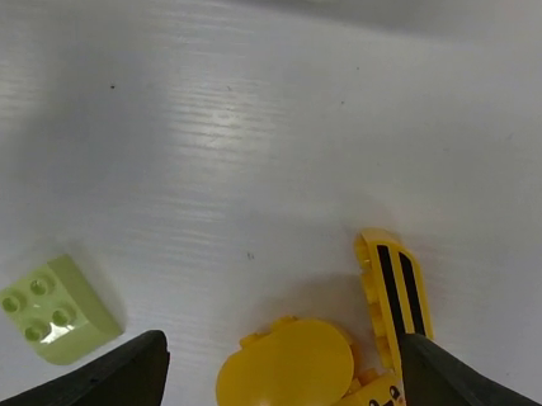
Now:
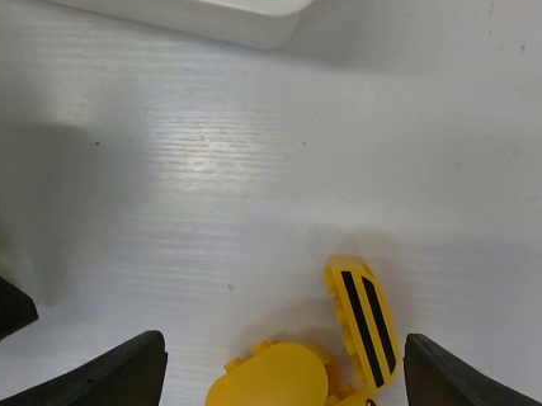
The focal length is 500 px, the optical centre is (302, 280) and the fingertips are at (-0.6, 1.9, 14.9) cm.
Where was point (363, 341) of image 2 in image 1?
[394, 323]
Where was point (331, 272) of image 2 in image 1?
[366, 245]
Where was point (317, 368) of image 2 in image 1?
[342, 349]
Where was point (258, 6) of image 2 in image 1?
out of view
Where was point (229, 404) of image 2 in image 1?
[242, 383]
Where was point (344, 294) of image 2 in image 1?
[378, 270]
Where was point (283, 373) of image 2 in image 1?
[305, 353]
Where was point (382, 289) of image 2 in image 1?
[419, 267]
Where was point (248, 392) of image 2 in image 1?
[263, 372]
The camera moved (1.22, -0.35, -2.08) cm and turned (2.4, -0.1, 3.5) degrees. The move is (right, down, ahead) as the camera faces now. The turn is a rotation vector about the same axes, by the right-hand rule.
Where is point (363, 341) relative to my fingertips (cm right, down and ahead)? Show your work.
In image 1: (394, 323)
Lens distortion: small
Corrected for the turn = (394, 323) rotated by (-2.4, 0.1, -3.5) degrees = (398, 338)
Shift in x = 398 − 363 = 35 px
Pixels from centre = 398 − 302 = 96 px
Depth = (focal length × move right − pixels from centre × move ahead) ÷ shift = (500 × 1.22 − 96 × (-2.08)) ÷ 35 = (610 − (-199.68)) ÷ 35 = 809.68 ÷ 35 = 23.1 cm
Right of the camera = (x − centre x) × depth ÷ focal length = (363 − 302) × 23.1 ÷ 500 = 2.8 cm
Down from the camera = (y − centre y) × depth ÷ focal length = (341 − 280) × 23.1 ÷ 500 = 2.8 cm
Offset = (right, down, depth) − fingertips = (2.8, 2.8, 23.1) − (-0.6, 1.9, 14.9) = (3.4, 0.9, 8.2) cm
Between the fingers? no
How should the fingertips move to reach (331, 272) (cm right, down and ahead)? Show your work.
In image 1: (366, 245)
Lens distortion: small
Corrected for the turn = (366, 245) rotated by (-2.4, 0.1, -3.5) degrees = (365, 262)
Shift in x = 365 − 331 = 34 px
Pixels from centre = 365 − 302 = 63 px
Depth = (focal length × move right − pixels from centre × move ahead) ÷ shift = (500 × 1.22 − 63 × (-2.08)) ÷ 34 = (610 − (-131.04)) ÷ 34 = 741.04 ÷ 34 = 21.8 cm
Right of the camera = (x − centre x) × depth ÷ focal length = (331 − 302) × 21.8 ÷ 500 = 1.3 cm
Down from the camera = (y − centre y) × depth ÷ focal length = (272 − 280) × 21.8 ÷ 500 = -0.3 cm
Offset = (right, down, depth) − fingertips = (1.3, -0.3, 21.8) − (-0.6, 1.9, 14.9) = (1.9, -2.2, 6.9) cm
Between the fingers? no
